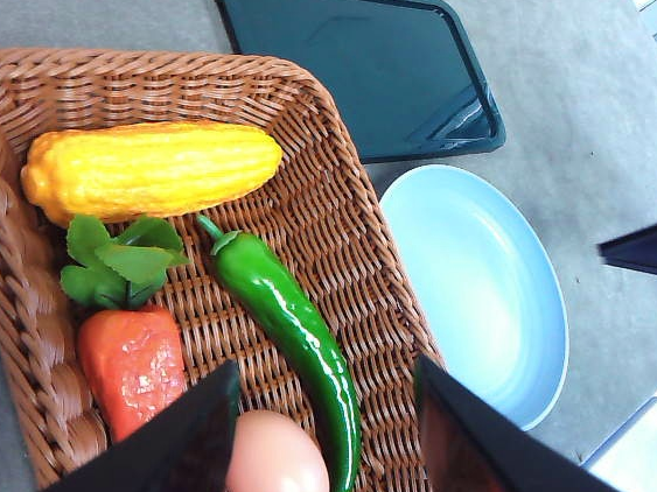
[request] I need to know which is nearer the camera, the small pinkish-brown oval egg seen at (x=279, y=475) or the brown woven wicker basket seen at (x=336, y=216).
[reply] the small pinkish-brown oval egg
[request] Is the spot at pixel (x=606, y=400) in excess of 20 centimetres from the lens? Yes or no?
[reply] yes
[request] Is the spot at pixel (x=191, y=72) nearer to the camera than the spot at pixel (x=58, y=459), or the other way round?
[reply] the spot at pixel (x=58, y=459)
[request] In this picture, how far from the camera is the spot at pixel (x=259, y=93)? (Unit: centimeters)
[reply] approx. 30.8 centimetres
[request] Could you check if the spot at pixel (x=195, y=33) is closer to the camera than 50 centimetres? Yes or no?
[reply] yes
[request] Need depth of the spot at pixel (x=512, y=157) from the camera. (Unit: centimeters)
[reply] approx. 52.6 centimetres
